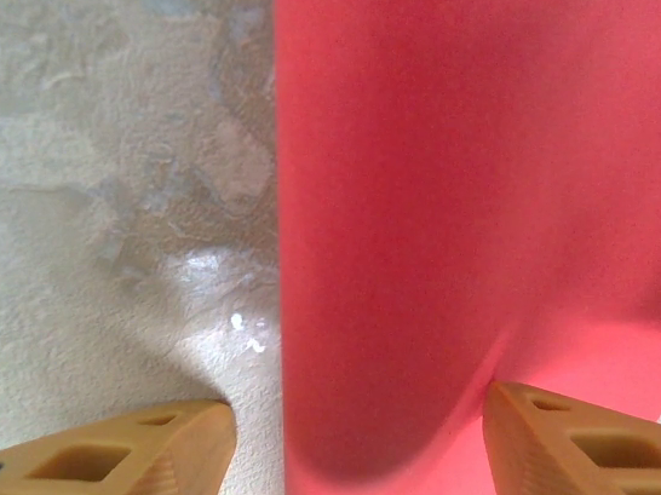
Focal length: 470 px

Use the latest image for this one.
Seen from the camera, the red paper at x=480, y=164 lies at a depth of 67mm.
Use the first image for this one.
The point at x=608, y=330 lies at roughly 89mm from the camera.
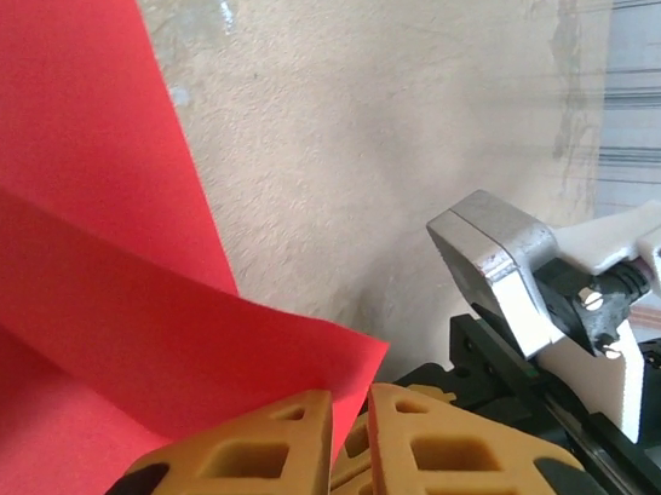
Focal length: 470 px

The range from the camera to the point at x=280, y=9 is 125mm.
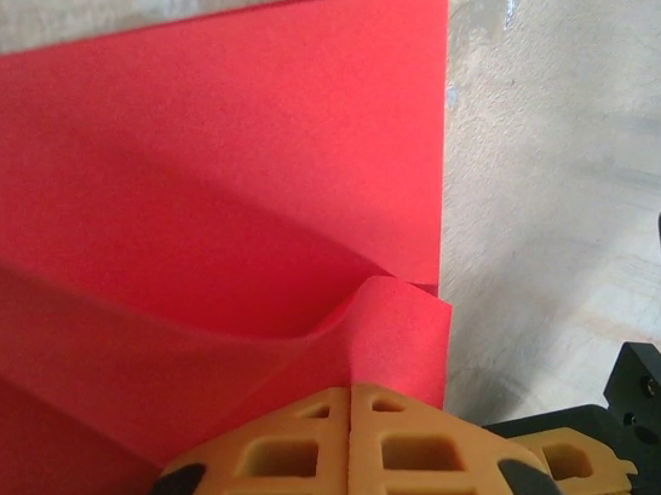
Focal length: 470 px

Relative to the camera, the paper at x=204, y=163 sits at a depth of 58mm.
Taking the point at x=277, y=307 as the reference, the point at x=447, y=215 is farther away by 25mm.
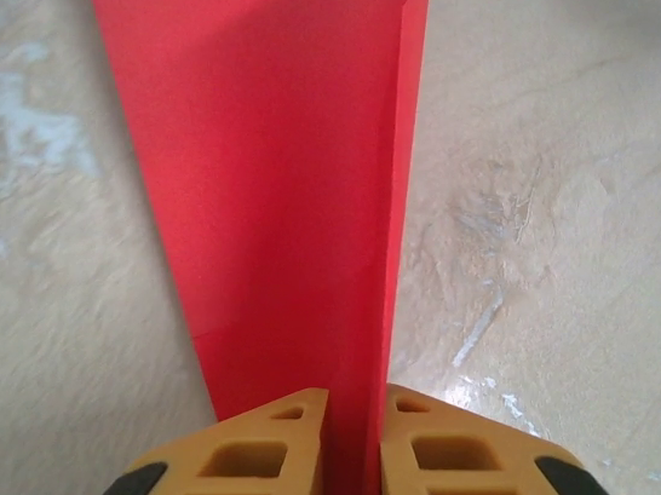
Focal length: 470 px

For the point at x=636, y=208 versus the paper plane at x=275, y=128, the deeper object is the point at x=636, y=208.
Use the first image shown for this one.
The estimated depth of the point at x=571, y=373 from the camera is 94mm.
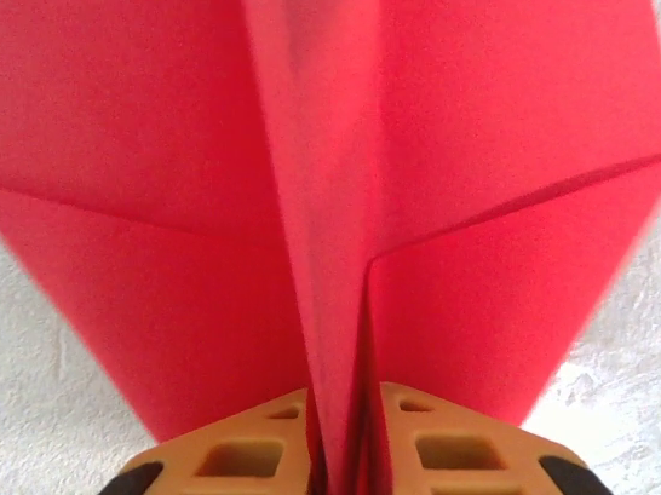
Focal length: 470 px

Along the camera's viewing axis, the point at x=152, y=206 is 82mm out.
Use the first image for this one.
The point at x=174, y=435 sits 74mm from the camera.
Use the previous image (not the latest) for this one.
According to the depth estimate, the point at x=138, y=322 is 90mm from the camera.
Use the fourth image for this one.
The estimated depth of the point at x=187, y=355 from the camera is 92mm.
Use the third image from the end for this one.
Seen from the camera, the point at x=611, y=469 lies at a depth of 116mm.
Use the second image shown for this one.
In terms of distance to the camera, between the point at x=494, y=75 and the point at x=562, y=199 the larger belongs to the point at x=562, y=199.
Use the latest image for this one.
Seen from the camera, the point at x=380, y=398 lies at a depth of 81mm.
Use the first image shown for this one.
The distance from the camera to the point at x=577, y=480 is 59mm.
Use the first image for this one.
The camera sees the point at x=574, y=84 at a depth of 63mm.
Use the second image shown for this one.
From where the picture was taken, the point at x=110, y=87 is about 93mm away.
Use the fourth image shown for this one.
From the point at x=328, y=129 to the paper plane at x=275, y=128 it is 12mm.
